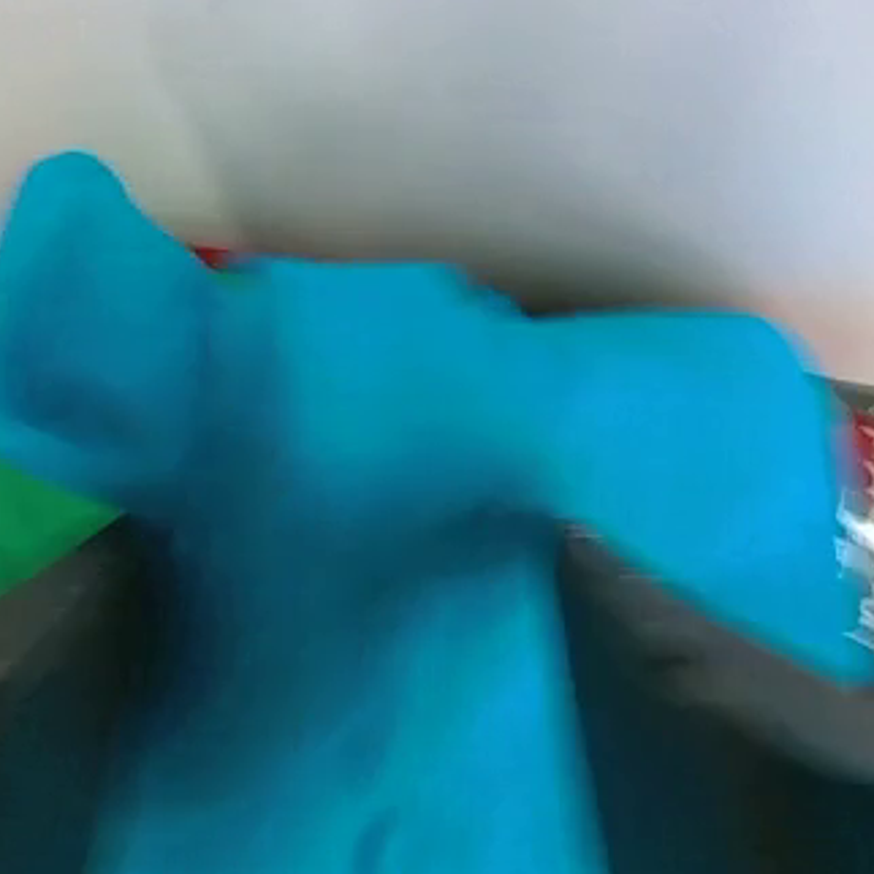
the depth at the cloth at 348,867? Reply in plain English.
It's roughly 5.9in from the lens.

